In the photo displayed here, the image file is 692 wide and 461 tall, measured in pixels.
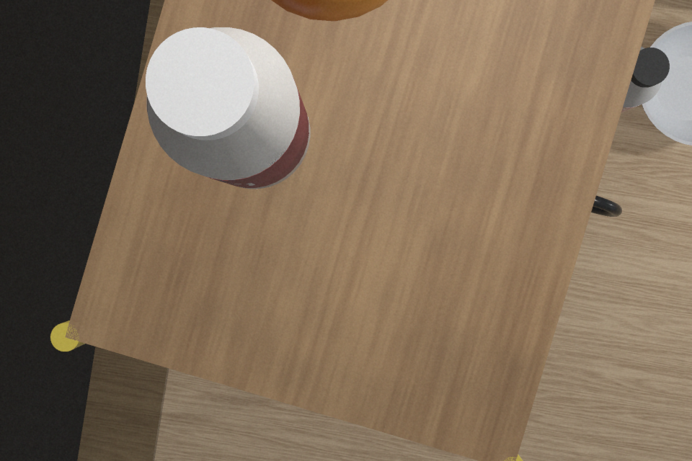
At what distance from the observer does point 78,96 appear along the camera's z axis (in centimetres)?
145.9

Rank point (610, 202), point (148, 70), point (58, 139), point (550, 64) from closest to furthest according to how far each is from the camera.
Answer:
point (148, 70), point (550, 64), point (610, 202), point (58, 139)

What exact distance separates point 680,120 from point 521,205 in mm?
545

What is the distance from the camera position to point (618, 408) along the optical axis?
2.935 ft

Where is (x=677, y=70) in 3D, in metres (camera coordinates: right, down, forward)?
(0.314, -0.151, 0.887)

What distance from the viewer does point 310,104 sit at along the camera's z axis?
406 millimetres

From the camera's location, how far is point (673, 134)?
867 millimetres

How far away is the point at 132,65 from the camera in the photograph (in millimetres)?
1751

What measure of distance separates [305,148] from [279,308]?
0.07 m

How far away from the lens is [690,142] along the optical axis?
85.5 centimetres

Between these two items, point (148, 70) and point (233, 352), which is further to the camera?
point (233, 352)

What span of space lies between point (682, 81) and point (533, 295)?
562 mm

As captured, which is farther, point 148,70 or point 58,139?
point 58,139

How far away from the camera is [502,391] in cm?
40.7

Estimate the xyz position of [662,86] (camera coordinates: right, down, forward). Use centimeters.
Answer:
(30.1, -13.7, 88.7)

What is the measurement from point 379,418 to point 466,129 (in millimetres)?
132

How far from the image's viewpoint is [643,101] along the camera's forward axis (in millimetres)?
781
